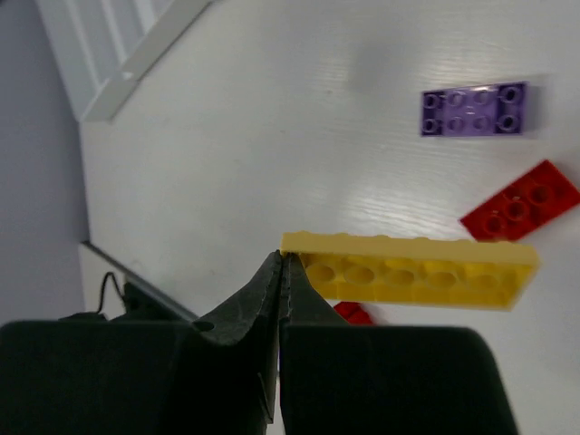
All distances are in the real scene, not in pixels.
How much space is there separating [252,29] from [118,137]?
33.0 centimetres

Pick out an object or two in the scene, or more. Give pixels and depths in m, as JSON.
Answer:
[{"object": "yellow brick", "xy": [408, 272], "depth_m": 0.151}]

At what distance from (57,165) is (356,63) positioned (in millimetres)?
644

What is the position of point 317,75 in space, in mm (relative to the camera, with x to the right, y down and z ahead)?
(18, -124, 314)

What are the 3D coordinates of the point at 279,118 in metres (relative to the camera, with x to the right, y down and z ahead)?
(-0.017, -0.096, 0.351)

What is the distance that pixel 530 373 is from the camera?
0.253 m

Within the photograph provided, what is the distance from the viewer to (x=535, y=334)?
24.6 centimetres

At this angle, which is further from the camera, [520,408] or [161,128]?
[161,128]

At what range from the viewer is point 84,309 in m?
0.803

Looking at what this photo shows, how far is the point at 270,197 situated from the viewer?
1.244 ft

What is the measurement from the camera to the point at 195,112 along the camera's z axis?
16.97 inches

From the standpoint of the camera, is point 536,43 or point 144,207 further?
point 144,207

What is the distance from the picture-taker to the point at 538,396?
252mm

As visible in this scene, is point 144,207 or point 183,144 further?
point 144,207

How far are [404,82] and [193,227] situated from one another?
1.078 ft

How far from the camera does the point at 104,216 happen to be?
656mm

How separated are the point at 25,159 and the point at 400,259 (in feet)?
2.421

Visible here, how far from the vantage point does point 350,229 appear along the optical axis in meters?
0.325
